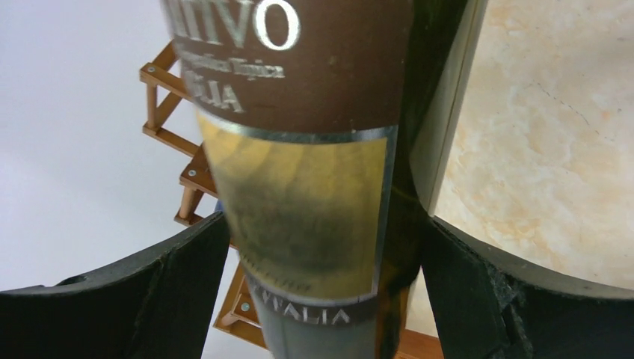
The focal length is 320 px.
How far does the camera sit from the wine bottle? Roughly 67mm from the viewpoint.
